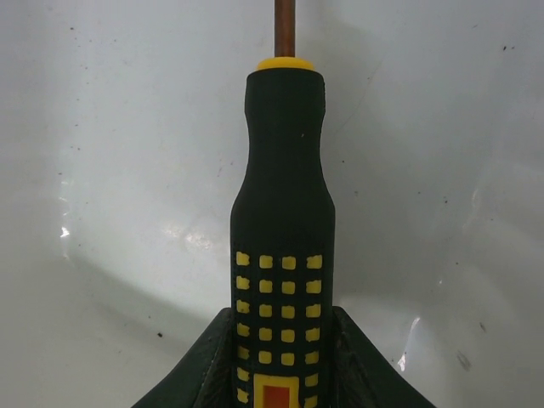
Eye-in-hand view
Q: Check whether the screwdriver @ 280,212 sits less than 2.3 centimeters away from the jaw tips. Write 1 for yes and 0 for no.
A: 0
